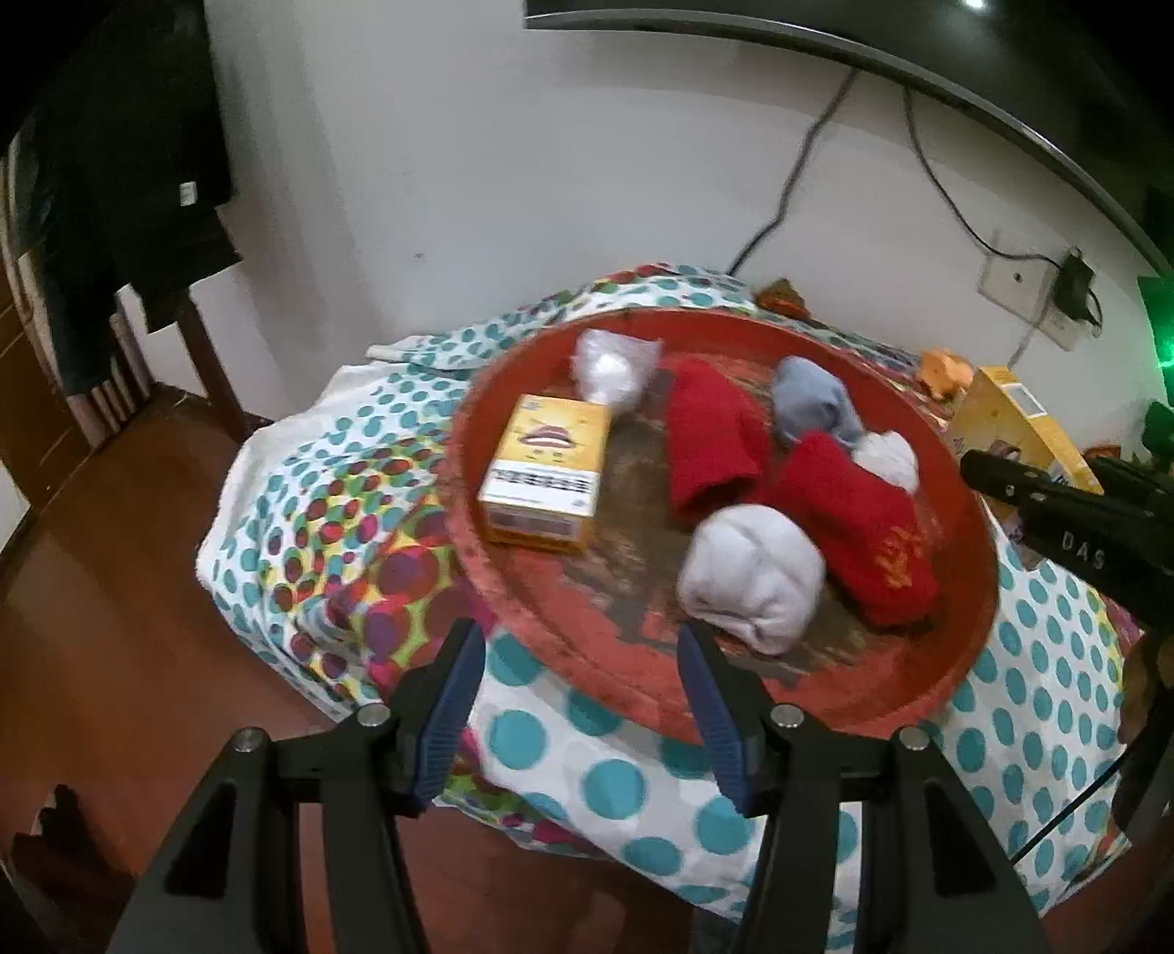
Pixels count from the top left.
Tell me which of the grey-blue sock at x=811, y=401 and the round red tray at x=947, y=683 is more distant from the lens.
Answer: grey-blue sock
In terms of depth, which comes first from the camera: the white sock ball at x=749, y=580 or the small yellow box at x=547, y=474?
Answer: white sock ball
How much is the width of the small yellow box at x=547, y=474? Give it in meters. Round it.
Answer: 0.05
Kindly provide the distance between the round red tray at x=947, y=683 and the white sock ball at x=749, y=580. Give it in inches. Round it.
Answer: 4
